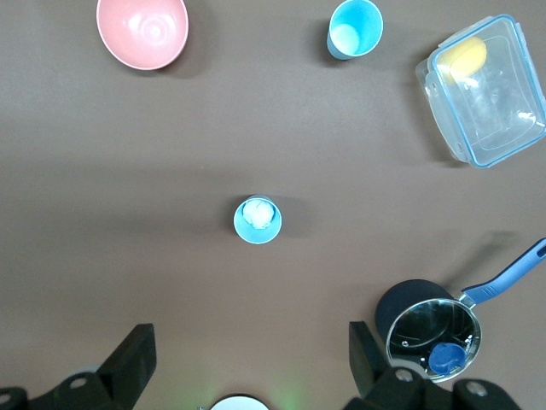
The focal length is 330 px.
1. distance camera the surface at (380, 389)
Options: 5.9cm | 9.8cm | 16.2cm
9.8cm
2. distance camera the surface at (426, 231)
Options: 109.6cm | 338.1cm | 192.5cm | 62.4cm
62.4cm
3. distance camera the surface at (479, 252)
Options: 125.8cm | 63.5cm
63.5cm
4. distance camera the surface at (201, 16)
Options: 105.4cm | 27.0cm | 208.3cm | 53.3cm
53.3cm
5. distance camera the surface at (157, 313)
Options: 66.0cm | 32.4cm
66.0cm
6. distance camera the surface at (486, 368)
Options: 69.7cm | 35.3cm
69.7cm
